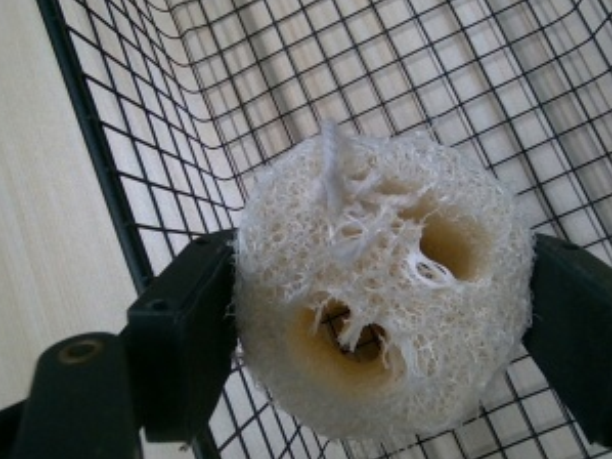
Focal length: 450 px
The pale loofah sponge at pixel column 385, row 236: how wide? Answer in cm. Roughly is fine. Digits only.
5
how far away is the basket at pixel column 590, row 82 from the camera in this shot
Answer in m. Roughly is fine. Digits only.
0.16
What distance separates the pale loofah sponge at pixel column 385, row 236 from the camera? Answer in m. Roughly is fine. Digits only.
0.07
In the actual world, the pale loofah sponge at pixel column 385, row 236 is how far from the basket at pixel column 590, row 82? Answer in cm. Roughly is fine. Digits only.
13
